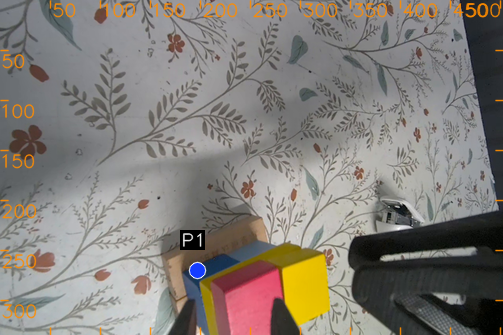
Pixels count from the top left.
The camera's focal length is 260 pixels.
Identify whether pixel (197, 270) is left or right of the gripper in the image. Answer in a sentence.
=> Horizontally, pixel (197, 270) is offset from the gripper to the left.
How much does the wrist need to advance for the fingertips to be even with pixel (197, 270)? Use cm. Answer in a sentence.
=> Only counting the approach direction, pixel (197, 270) is forward of the fingertip plane by 5.6 cm.
